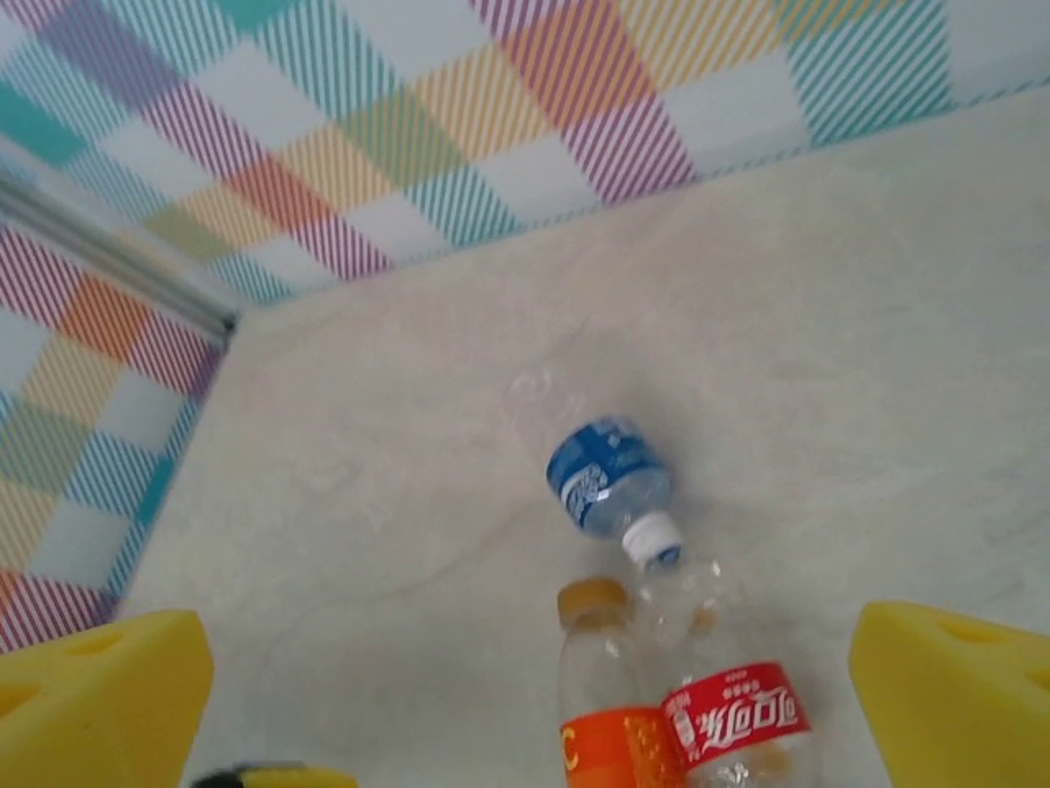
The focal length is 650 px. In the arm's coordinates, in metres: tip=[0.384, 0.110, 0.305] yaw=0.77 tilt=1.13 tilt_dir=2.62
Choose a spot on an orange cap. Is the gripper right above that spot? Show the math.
Orange cap: pixel (588, 595)
Spot straight below the gripper: (849, 769)
Offset right in the picture ≈ -0.107 m
Offset up in the picture ≈ 0.089 m
Picture right, in the arm's axes = (cos(yaw), sin(yaw)) = (cos(0.77), sin(0.77)) = (0.718, 0.696)
Picture up, in the arm's axes = (-sin(yaw), cos(yaw)) = (-0.696, 0.718)
Move = offset right × picture right + offset up × picture up = -0.107 × (0.718, 0.696) + 0.089 × (-0.696, 0.718) = (-0.139, -0.011) m
Target = tip + move = (0.384, 0.110) + (-0.139, -0.011) = (0.245, 0.099) m
Distance to move = √((-0.139)² + (-0.011)²) = 0.139 m
Lined up (within 0.02 m)? 0.139 ≥ 0.02, so no
